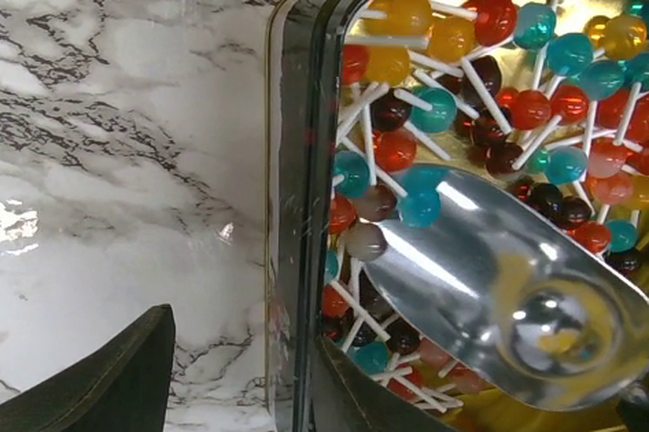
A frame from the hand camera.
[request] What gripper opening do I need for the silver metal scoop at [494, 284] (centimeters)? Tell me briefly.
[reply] For the silver metal scoop at [494, 284], the width is 5.7 cm.
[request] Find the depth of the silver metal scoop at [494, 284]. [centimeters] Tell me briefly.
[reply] The silver metal scoop at [494, 284] has a depth from the camera of 19.1 cm.
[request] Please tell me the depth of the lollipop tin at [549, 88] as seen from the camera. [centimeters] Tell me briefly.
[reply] The depth of the lollipop tin at [549, 88] is 18.6 cm.
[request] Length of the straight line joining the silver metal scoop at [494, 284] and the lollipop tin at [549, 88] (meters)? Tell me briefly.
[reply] From the silver metal scoop at [494, 284] to the lollipop tin at [549, 88] it is 0.071 m.
